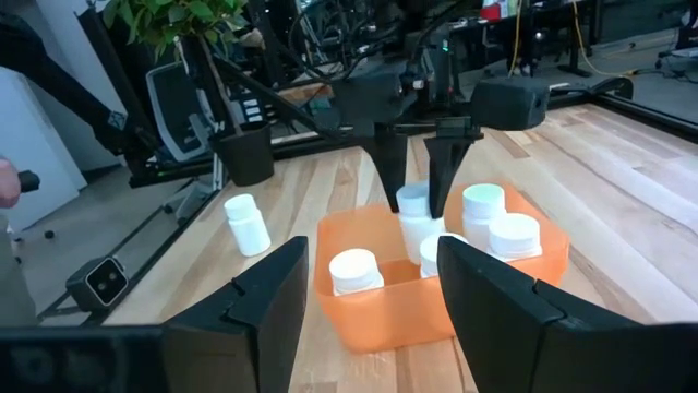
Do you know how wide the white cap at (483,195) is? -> 3 cm.
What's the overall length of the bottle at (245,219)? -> 8 cm.
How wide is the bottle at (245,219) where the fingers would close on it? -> 4 cm.
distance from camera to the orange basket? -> 25 cm.
